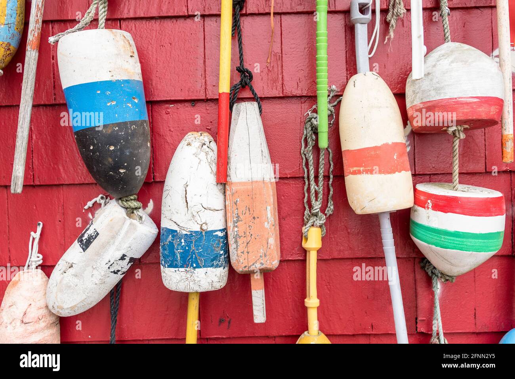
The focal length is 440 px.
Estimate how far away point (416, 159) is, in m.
0.884
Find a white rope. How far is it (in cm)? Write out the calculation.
Position in the image: (34, 248)
Edges: (32, 268), (39, 221)
Size in the image = √((39 − 32)² + (268 − 221)²) = 48 px
Physical size ≈ 9.5 cm
Depth = focal length × physical size ÷ size in the image = 440 × 9.5 ÷ 48 = 87.1 cm
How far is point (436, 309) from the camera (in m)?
0.875
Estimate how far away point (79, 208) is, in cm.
89.1
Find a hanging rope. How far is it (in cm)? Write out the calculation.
Position in the image: (309, 170)
Edges: (306, 238), (332, 85)
Size in the image = √((332 − 306)² + (238 − 85)²) = 155 px
Physical size ≈ 30.4 cm
Depth = focal length × physical size ÷ size in the image = 440 × 30.4 ÷ 155 = 86.3 cm
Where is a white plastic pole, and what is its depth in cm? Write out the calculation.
Position in the image: (393, 278)
Edges: (384, 212), (403, 343)
Size in the image = √((403 − 384)² + (343 − 212)²) = 132 px
Physical size ≈ 25.1 cm
Depth = focal length × physical size ÷ size in the image = 440 × 25.1 ÷ 132 = 83.7 cm
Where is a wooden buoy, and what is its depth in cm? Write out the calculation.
Position in the image: (252, 203)
Edges: (245, 103), (259, 320)
Size in the image = √((259 − 245)² + (320 − 103)²) = 217 px
Physical size ≈ 40.4 cm
Depth = focal length × physical size ÷ size in the image = 440 × 40.4 ÷ 217 = 81.9 cm
